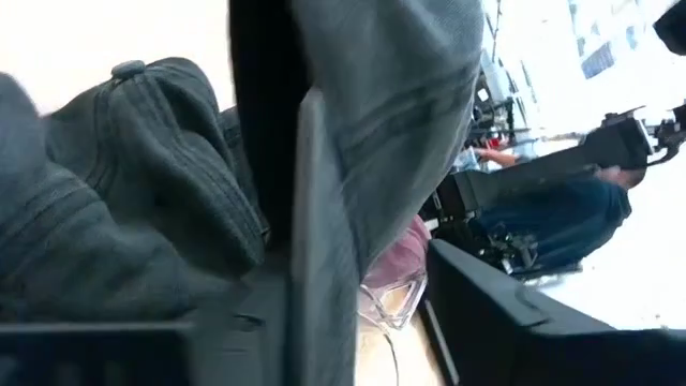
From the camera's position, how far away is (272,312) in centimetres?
6.7

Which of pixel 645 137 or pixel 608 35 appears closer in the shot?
pixel 645 137

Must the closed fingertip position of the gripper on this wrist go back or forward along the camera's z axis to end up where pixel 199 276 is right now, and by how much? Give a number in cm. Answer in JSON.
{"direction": "forward", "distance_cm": 2.4}

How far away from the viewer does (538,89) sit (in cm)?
313.3

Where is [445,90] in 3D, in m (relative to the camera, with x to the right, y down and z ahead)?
(0.028, -0.030, 0.098)

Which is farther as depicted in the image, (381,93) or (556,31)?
(556,31)

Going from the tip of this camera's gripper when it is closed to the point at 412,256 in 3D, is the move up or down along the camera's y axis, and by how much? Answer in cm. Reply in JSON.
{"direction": "down", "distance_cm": 5.0}

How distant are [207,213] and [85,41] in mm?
164

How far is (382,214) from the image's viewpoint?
10.1cm

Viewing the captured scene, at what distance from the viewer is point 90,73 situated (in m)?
0.211

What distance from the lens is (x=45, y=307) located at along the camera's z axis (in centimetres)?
9.9

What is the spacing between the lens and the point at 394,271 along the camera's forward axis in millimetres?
384

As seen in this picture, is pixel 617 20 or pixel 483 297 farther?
pixel 617 20

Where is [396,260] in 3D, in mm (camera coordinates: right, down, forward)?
(57, 71, 391)

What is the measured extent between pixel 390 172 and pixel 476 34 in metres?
0.046

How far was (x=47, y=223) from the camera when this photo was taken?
0.100 metres

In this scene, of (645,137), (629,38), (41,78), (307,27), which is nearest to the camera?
(307,27)

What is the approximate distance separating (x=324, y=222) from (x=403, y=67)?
0.151ft

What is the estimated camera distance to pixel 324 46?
0.267 ft

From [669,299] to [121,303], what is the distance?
146.05 inches

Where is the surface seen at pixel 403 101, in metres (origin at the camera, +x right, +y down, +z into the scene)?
(0.016, -0.026, 0.095)

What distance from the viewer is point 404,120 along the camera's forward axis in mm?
97

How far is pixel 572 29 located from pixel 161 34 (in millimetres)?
3774

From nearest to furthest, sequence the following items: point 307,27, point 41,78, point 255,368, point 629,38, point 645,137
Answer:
1. point 255,368
2. point 307,27
3. point 41,78
4. point 645,137
5. point 629,38

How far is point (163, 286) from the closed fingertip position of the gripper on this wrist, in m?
0.075

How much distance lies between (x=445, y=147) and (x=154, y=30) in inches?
10.60

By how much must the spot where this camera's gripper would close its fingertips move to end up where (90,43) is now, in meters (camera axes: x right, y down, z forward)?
(-0.172, -0.116, 0.108)
